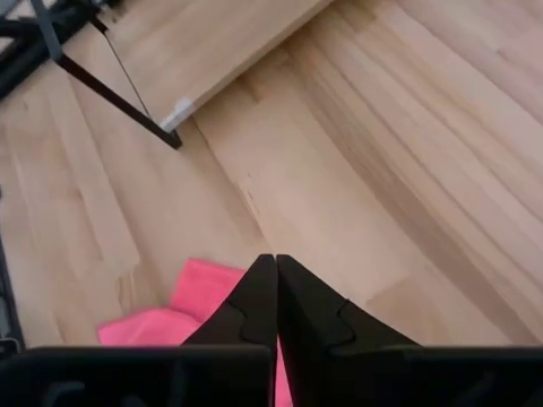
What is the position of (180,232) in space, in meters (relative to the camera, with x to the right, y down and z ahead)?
(-0.104, 0.033, 0.411)

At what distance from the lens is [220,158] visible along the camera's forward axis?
1.382 ft

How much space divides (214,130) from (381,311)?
26.8 cm

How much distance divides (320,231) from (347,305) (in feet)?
0.947

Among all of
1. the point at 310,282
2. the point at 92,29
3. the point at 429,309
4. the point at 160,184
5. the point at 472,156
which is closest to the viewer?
the point at 310,282

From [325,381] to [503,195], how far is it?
320 mm

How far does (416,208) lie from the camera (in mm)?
340

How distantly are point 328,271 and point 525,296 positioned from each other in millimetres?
153

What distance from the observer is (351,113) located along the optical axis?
38.6 centimetres

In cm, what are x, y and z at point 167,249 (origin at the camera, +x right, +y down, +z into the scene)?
(-11.8, 5.2, 41.0)

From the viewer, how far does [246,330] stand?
0.062 m

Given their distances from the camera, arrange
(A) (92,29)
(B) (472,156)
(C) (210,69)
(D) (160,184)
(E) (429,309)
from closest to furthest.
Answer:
(E) (429,309) < (B) (472,156) < (C) (210,69) < (D) (160,184) < (A) (92,29)

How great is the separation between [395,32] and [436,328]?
0.297 m

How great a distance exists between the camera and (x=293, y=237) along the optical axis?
368 millimetres

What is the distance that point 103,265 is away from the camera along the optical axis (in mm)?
433

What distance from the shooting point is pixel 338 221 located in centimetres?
35.9

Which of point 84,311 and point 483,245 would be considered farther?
point 84,311

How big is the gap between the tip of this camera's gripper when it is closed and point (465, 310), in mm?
259

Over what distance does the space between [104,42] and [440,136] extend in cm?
49.7

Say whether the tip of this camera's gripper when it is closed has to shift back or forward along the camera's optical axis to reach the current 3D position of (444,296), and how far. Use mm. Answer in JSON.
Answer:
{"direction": "forward", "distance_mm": 204}

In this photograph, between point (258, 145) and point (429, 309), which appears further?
point (258, 145)

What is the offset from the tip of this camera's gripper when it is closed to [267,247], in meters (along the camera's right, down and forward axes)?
(-0.007, 0.025, 0.265)

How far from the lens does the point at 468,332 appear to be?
30.1cm

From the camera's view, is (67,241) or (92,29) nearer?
(67,241)

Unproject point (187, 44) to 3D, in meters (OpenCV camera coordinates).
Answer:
(-0.100, -0.187, 0.427)

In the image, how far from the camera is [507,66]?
35.1cm

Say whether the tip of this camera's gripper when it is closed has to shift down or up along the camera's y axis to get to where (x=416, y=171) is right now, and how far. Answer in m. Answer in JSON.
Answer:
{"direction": "up", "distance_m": 0.049}
